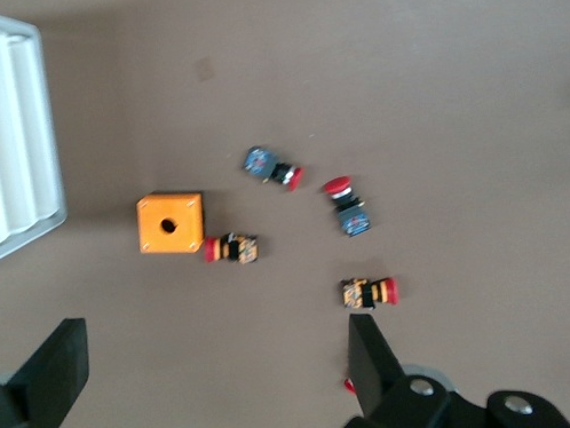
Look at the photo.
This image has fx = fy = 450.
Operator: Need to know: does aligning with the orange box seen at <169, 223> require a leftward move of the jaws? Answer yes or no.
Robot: Yes.
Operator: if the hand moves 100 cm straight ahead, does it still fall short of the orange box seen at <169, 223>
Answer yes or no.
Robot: No.
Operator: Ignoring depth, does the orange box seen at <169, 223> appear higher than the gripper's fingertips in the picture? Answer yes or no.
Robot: Yes.
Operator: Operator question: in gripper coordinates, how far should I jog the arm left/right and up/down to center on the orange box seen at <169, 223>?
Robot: Left 9.7 cm / down 6.4 cm.
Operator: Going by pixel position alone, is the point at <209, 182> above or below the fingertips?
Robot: Above.
